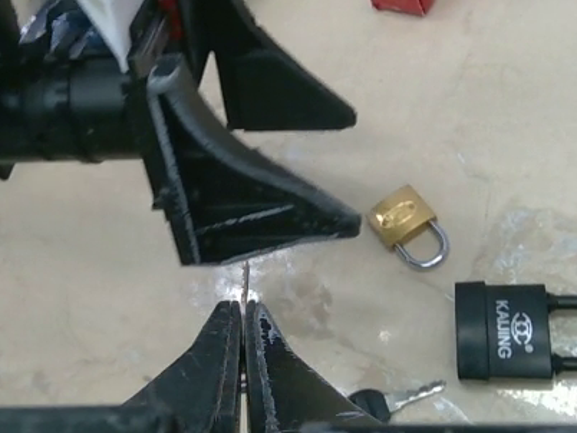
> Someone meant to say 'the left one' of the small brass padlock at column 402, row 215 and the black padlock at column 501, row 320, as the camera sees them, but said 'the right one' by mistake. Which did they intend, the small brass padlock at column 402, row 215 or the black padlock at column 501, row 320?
The small brass padlock.
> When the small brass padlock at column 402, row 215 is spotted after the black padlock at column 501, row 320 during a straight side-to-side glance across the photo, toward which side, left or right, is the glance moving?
Left.
